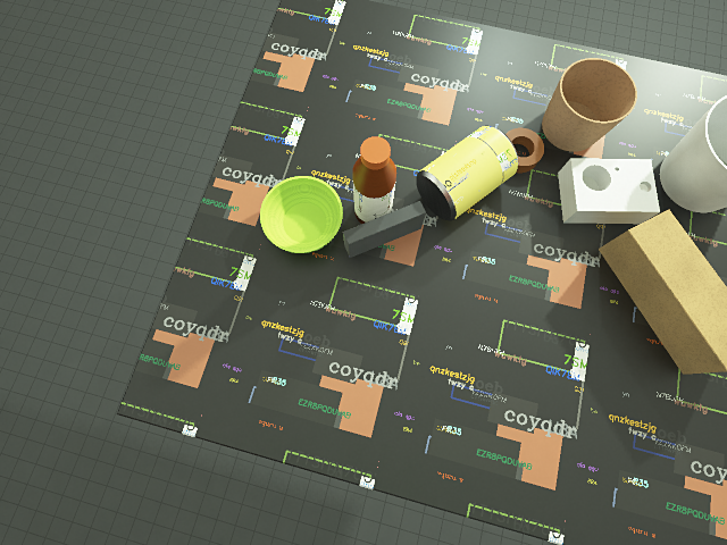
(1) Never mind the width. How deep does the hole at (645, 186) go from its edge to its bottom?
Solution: 0.007 m.
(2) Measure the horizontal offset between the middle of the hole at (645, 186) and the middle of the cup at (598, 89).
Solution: 0.128 m.
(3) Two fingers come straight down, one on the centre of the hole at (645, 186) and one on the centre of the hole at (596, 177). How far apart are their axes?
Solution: 0.061 m.
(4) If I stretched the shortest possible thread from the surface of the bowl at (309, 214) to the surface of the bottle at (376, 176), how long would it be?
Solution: 0.016 m.
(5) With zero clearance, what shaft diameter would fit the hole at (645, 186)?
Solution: 0.015 m.
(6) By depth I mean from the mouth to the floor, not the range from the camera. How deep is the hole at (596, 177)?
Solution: 0.030 m.
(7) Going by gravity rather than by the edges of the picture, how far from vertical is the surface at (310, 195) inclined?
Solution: 46°.
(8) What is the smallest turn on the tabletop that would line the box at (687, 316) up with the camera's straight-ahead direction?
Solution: 26°.
